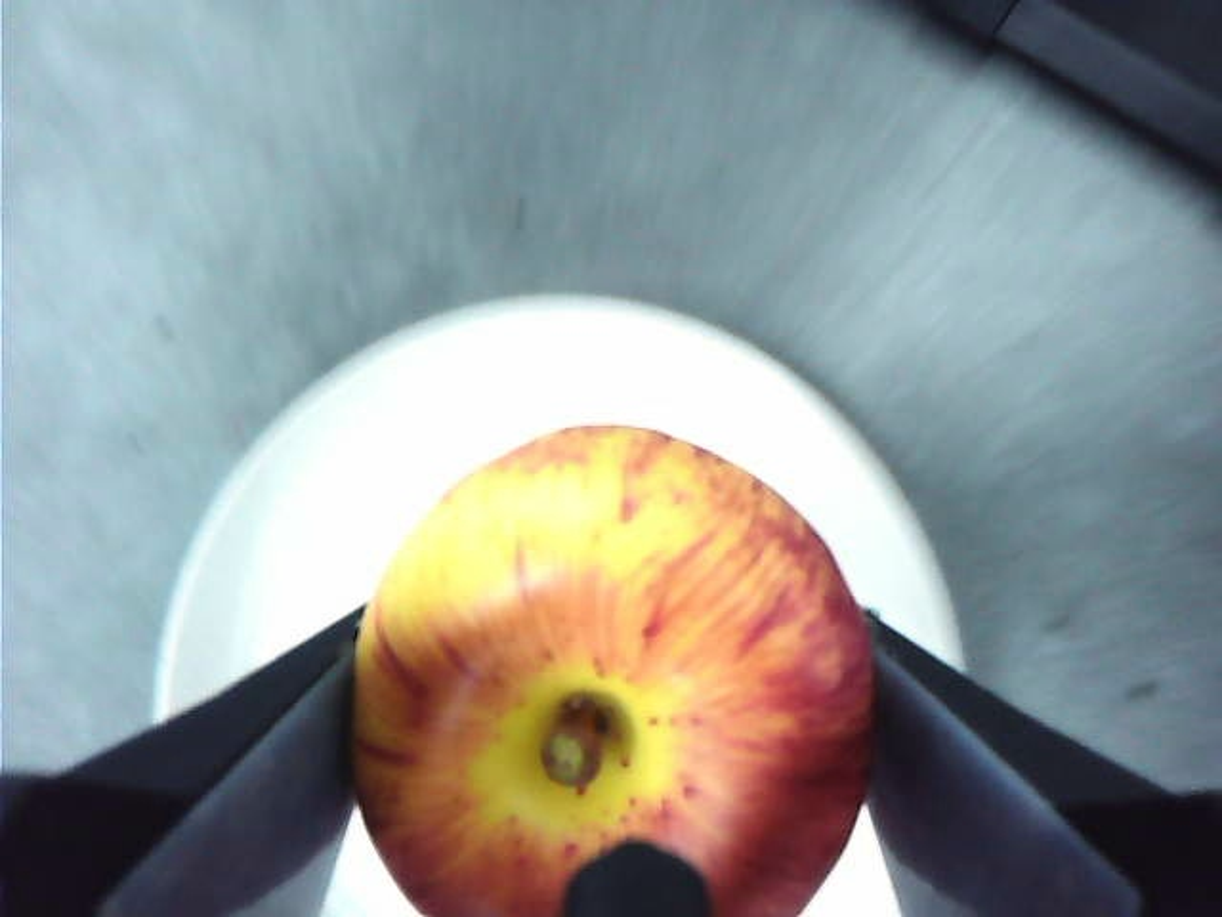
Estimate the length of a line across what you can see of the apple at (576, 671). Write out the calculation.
Actual size ≈ 6.2 cm
Edge pixels: (356, 671), (871, 671)
Apparent size = 871 − 356 = 515 px
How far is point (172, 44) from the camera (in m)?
0.300
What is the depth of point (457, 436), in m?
0.253
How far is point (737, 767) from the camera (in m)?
0.093
